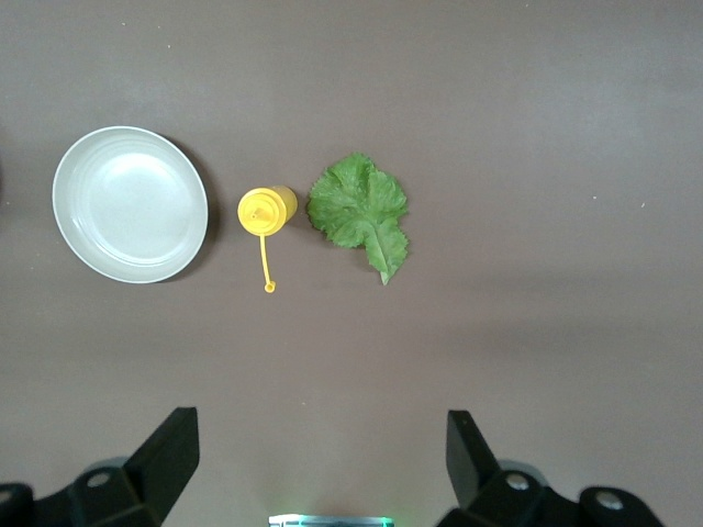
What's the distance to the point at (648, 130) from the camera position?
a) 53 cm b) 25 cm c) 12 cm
a
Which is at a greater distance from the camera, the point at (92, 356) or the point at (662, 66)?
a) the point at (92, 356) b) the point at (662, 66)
a
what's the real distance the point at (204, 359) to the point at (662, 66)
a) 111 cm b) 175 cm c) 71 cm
c
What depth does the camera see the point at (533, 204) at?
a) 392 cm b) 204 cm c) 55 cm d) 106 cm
c
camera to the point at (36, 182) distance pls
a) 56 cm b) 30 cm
a
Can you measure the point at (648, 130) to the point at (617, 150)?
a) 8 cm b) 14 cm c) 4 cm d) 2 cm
c
